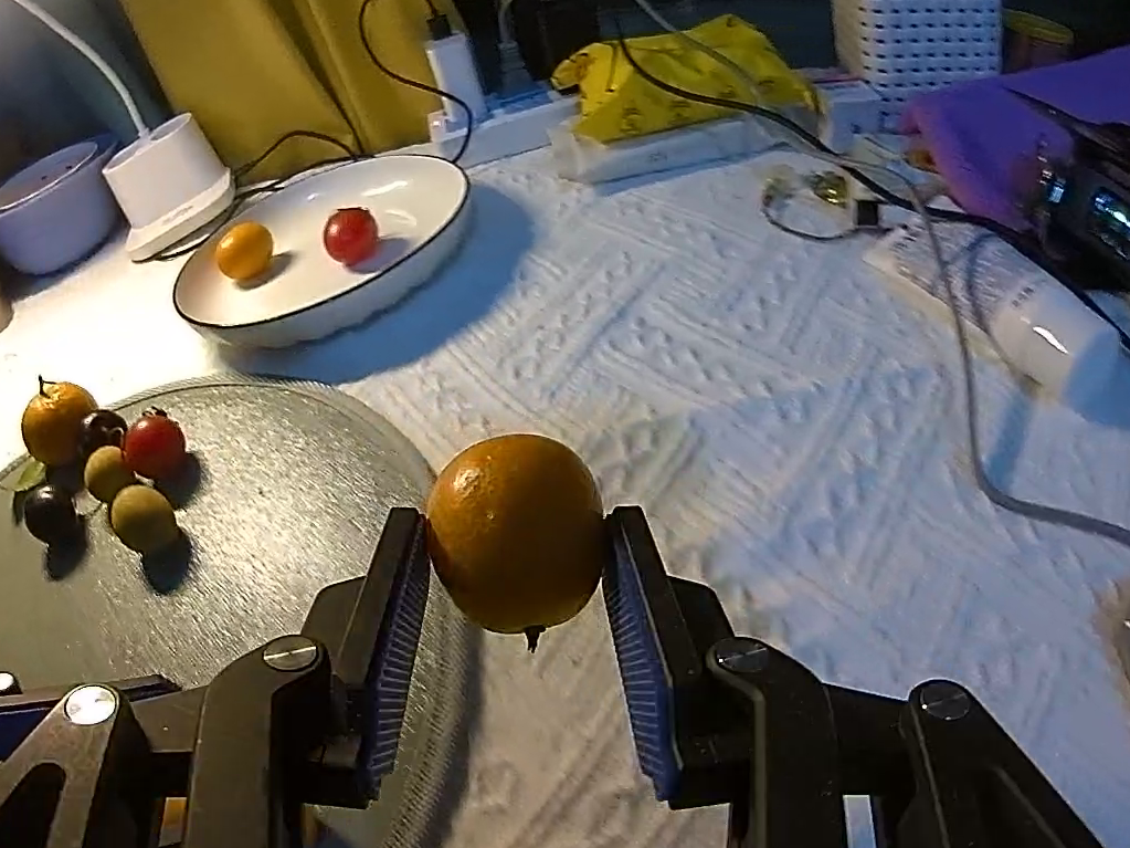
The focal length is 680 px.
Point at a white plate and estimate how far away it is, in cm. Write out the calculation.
Location: (414, 195)
Opposite edges: (195, 325), (466, 175)
Size in the image = sqrt((466 - 195)**2 + (325 - 175)**2) = 310 px
True size ~ 17.3 cm
Depth = focal length * true size / size in the image = 680 * 17.3 / 310 = 37.9 cm
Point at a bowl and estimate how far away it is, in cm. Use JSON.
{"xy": [53, 210], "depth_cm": 45.8}
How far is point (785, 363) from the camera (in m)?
0.238
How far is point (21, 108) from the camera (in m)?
0.527
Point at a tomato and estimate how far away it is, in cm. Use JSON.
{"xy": [354, 234], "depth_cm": 35.5}
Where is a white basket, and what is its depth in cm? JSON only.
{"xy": [918, 16], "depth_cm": 30.6}
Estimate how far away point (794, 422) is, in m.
0.215
